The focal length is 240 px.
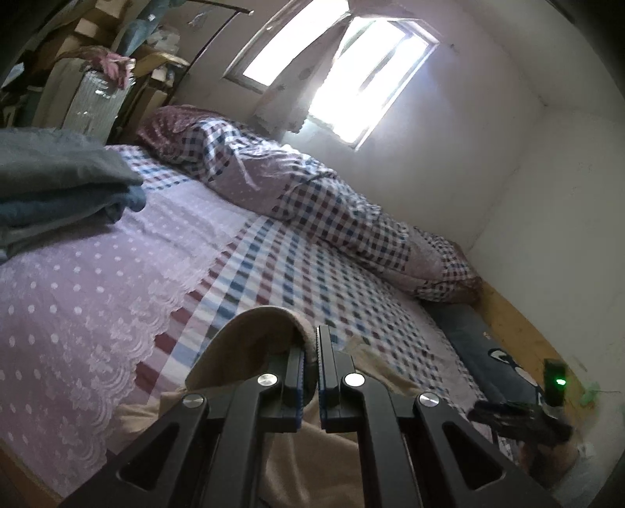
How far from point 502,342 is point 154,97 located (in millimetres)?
2275

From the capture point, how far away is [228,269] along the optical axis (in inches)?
16.78

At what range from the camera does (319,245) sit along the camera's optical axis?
88.0 cm

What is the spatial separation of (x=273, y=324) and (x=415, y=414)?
0.081m

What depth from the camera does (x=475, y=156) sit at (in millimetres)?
1277

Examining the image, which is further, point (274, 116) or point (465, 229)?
point (465, 229)

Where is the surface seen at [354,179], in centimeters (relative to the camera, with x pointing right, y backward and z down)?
(27.9, -135.6, -55.2)

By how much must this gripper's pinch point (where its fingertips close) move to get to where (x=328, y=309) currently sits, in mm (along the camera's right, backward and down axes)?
(46, -409, 51)

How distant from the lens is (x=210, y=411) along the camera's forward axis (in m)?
0.063

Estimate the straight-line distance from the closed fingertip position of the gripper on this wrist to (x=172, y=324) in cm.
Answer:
18.2

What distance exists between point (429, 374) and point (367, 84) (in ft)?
5.258

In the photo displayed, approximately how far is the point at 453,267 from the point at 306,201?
0.862m

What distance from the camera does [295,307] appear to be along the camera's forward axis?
0.458m

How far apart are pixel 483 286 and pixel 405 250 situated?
0.657m

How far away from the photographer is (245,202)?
0.771 meters

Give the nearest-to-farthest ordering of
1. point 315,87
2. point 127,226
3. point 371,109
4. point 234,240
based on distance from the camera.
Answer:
point 127,226
point 234,240
point 315,87
point 371,109

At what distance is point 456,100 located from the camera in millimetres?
1108

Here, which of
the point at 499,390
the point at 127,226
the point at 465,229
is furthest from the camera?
the point at 465,229

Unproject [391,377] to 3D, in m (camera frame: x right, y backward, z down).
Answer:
(0.159, -0.409, 0.203)

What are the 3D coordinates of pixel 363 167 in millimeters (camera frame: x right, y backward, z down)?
(336, -1327, -626)

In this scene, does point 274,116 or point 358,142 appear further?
point 358,142

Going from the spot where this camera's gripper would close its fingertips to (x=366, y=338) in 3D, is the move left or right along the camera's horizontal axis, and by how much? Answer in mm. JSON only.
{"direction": "right", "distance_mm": 132}

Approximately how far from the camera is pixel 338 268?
2.659 feet

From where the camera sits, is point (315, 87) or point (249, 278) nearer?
point (249, 278)

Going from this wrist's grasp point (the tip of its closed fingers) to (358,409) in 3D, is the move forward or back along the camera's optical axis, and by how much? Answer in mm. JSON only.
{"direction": "back", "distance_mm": 64}

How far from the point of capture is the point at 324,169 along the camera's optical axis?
38.08 inches

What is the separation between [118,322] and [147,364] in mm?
54
